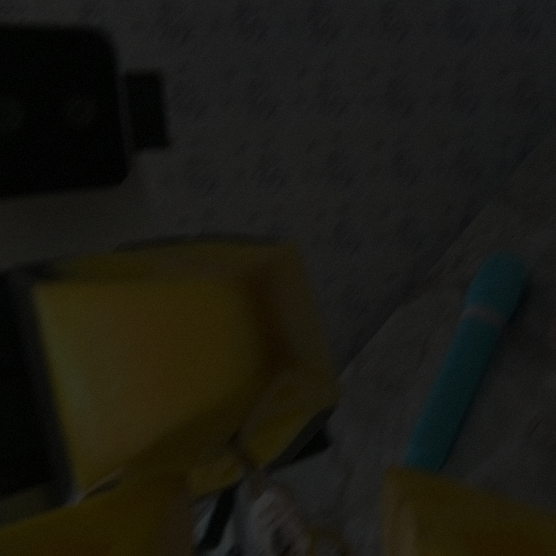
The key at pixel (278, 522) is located 0.8 centimetres from the end effector's fingertips.
